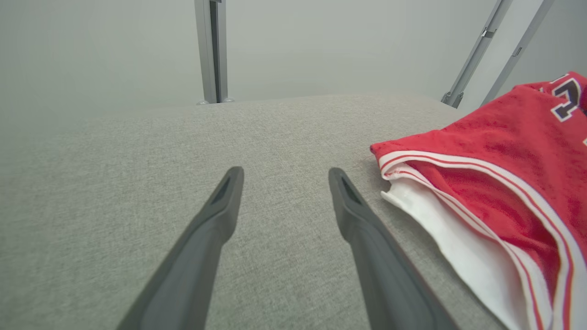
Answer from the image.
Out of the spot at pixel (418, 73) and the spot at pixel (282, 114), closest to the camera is the spot at pixel (282, 114).
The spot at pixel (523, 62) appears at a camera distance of 822 mm.
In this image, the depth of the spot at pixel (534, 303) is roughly 125 mm.
